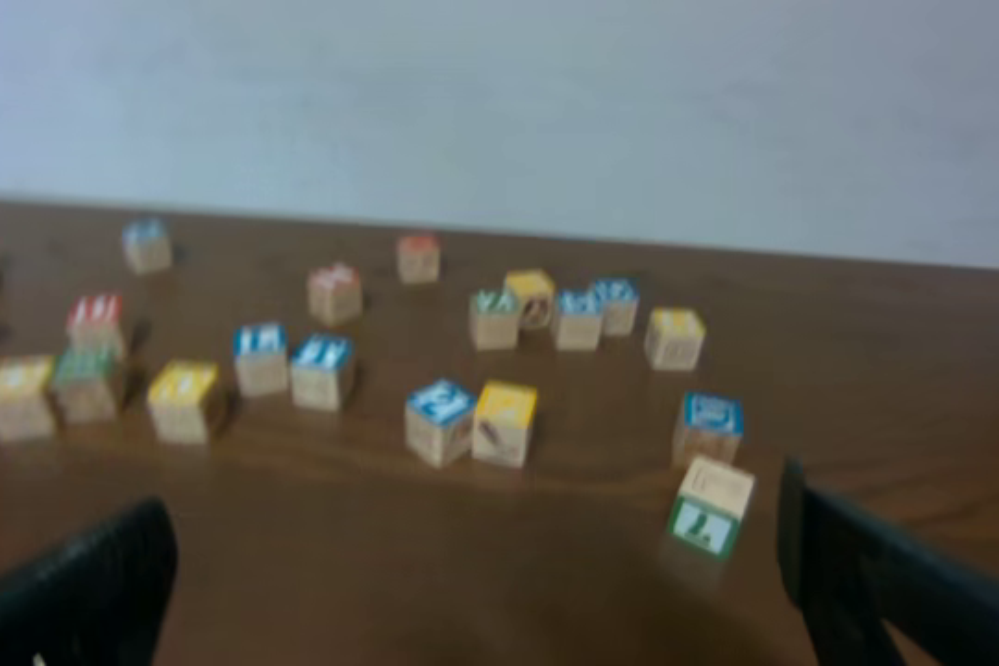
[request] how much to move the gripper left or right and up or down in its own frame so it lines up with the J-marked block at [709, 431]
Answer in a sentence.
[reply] To line the gripper up with the J-marked block at [709, 431] in its own frame, it should move 12.7 centimetres to the right and 11.3 centimetres down.
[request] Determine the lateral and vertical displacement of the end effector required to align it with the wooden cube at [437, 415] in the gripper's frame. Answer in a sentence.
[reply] In the gripper's own frame, pointing the fingers straight at the wooden cube at [437, 415] calls for a shift of 2.0 centimetres to the left and 10.5 centimetres down.
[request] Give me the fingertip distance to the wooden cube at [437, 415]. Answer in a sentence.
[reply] Distance from the claw tips to the wooden cube at [437, 415] is estimated at 23.1 centimetres.
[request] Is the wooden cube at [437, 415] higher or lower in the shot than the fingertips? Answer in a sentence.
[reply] The wooden cube at [437, 415] is higher in the shot.
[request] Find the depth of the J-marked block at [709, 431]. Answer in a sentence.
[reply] The estimated depth of the J-marked block at [709, 431] from the camera is 32.4 centimetres.
